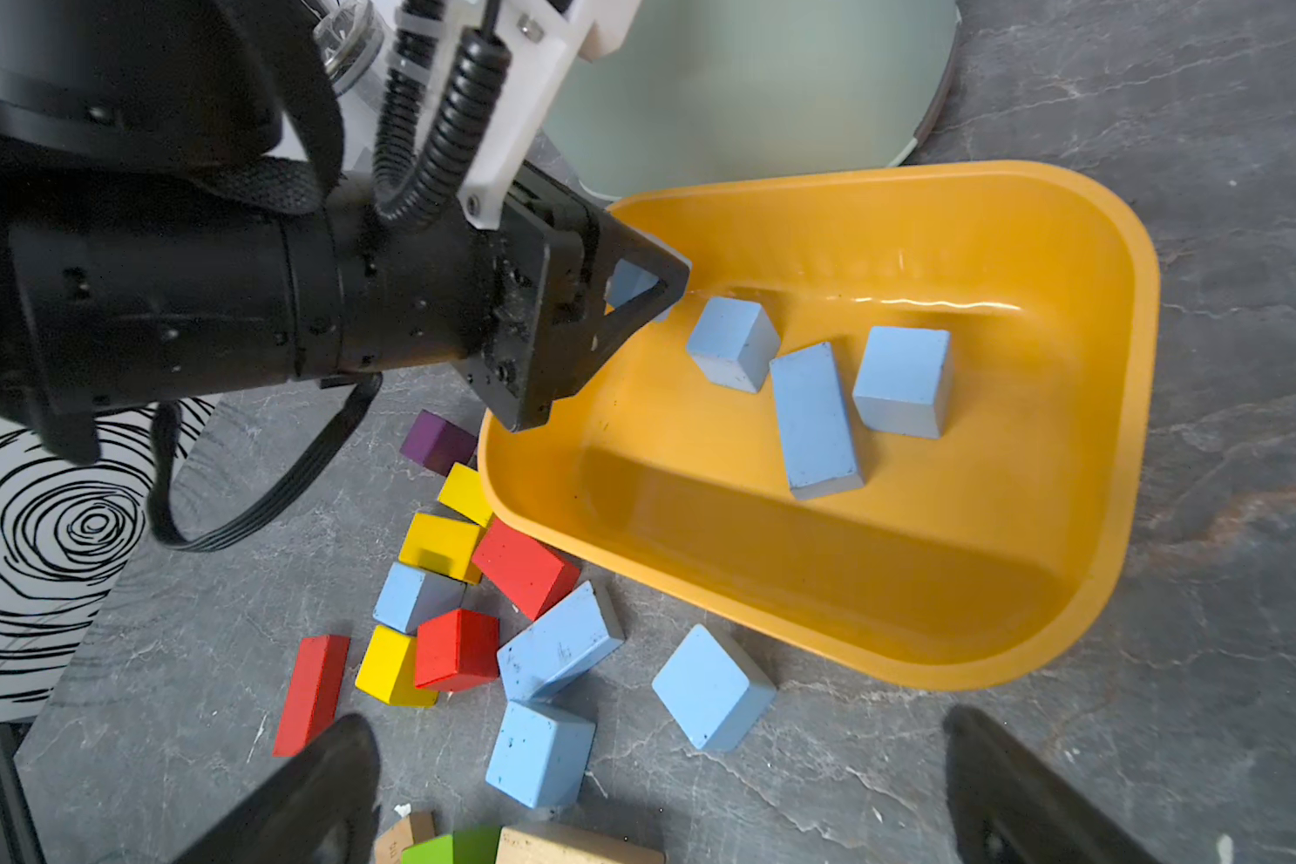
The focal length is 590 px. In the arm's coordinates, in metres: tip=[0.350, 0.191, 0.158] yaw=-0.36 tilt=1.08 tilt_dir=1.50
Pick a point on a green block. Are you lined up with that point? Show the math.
Green block: pixel (452, 863)
Where the gripper would land, going straight down: (861, 763)
Offset right in the image: about -0.162 m
Offset up in the image: about -0.032 m
Image right, in the arm's axes = (cos(yaw), sin(yaw)) = (cos(-0.36), sin(-0.36)) = (0.936, -0.352)
Image up, in the arm's axes = (-sin(yaw), cos(yaw)) = (0.352, 0.936)
Move = offset right * image right + offset up * image up = -0.162 * (0.936, -0.352) + (-0.032) * (0.352, 0.936) = (-0.163, 0.027) m
Target = tip + move = (0.350, 0.191) + (-0.163, 0.027) = (0.187, 0.218) m
Length of the move = sqrt((-0.163)^2 + 0.027^2) = 0.165 m
Lined up (within 0.02 m)? 0.165 >= 0.02, so no
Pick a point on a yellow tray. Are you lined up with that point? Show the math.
Yellow tray: pixel (940, 576)
Where the gripper would land, going straight down: (861, 763)
Offset right in the image: about 0.039 m
Offset up in the image: about 0.055 m
Image right, in the arm's axes = (cos(yaw), sin(yaw)) = (cos(-0.36), sin(-0.36)) = (0.936, -0.352)
Image up, in the arm's axes = (-sin(yaw), cos(yaw)) = (0.352, 0.936)
Move = offset right * image right + offset up * image up = 0.039 * (0.936, -0.352) + 0.055 * (0.352, 0.936) = (0.056, 0.038) m
Target = tip + move = (0.350, 0.191) + (0.056, 0.038) = (0.406, 0.229) m
Length of the move = sqrt(0.056^2 + 0.038^2) = 0.068 m
Lined up (within 0.02 m)? 0.068 >= 0.02, so no
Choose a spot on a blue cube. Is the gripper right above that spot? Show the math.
Blue cube: pixel (899, 391)
Where the gripper would land, going straight down: (861, 763)
Offset right in the image: about 0.041 m
Offset up in the image: about 0.113 m
Image right, in the arm's axes = (cos(yaw), sin(yaw)) = (cos(-0.36), sin(-0.36)) = (0.936, -0.352)
Image up, in the arm's axes = (-sin(yaw), cos(yaw)) = (0.352, 0.936)
Move = offset right * image right + offset up * image up = 0.041 * (0.936, -0.352) + 0.113 * (0.352, 0.936) = (0.078, 0.091) m
Target = tip + move = (0.350, 0.191) + (0.078, 0.091) = (0.428, 0.282) m
Length of the move = sqrt(0.078^2 + 0.091^2) = 0.120 m
Lined up (within 0.02 m)? 0.120 >= 0.02, so no
